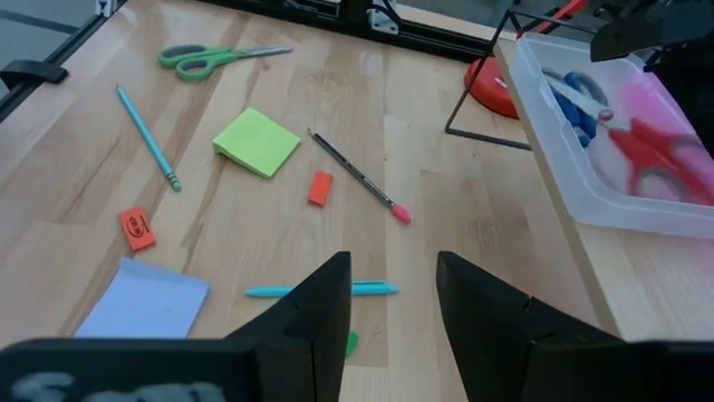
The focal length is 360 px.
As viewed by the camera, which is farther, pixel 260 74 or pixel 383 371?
pixel 260 74

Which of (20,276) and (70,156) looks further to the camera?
(70,156)

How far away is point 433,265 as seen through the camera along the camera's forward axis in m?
0.386

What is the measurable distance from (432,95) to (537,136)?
309 millimetres

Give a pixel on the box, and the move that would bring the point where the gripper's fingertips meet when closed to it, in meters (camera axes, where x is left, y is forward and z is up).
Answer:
(604, 195), offset (-0.152, 0.127, 0.023)

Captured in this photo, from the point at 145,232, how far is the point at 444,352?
0.298 meters

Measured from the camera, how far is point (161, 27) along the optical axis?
1.777 ft

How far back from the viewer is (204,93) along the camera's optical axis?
18.61 inches

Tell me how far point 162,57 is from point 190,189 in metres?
0.228

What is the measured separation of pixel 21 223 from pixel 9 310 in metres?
0.083

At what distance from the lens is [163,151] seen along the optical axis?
0.399 metres

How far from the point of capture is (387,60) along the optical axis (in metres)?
0.621

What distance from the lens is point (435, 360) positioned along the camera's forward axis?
1.063 ft

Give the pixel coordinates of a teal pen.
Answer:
(372, 288)

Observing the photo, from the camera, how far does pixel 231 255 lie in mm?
343

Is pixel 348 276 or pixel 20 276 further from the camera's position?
pixel 20 276

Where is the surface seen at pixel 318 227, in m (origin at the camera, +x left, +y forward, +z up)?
(0.042, 0.384, -0.026)

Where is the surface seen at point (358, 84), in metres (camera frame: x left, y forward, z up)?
(-0.001, 0.558, 0.182)

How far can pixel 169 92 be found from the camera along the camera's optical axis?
0.459 metres
